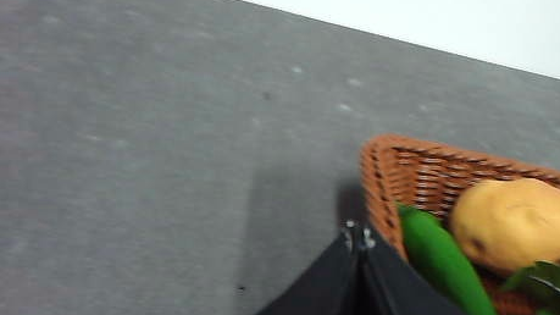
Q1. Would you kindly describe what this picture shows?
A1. A brown woven basket holding a smooth green item, a rounded yellow-orange item and something dark green and leafy sits on a speckled grey surface, with dark gripper fingers visible at the bottom edge.

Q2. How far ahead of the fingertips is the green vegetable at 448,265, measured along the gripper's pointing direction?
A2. Approx. 14.6 centimetres

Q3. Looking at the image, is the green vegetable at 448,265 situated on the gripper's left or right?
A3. Right

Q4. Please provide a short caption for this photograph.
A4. A woven basket of produce rests on a grey surface.

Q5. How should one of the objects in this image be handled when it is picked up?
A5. Grip the smooth green item gently around its middle.

